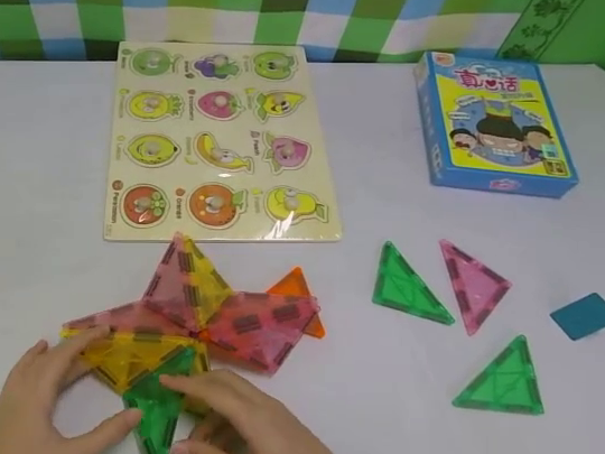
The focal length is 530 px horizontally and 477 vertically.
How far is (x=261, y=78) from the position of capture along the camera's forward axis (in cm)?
60.6

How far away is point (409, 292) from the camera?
497 millimetres

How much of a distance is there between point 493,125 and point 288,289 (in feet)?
1.01

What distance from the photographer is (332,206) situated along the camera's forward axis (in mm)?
529

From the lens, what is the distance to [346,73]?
64.2 cm

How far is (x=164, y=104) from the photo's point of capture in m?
0.55

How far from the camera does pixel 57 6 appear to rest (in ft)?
1.80

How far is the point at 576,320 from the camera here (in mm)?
509

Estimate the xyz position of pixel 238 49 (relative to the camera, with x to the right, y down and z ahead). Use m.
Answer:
(-0.077, -0.236, 0.619)

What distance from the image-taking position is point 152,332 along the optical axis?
1.261 feet

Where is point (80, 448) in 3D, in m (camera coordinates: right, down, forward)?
(-0.144, 0.161, 0.326)

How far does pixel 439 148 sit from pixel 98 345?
400mm

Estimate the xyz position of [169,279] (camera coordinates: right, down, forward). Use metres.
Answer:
(-0.109, 0.048, 0.421)

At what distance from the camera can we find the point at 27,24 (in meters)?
0.56

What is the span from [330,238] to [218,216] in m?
0.11

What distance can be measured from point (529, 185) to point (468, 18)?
0.781 ft

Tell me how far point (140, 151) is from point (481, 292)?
354 millimetres

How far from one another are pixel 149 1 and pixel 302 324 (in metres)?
0.42
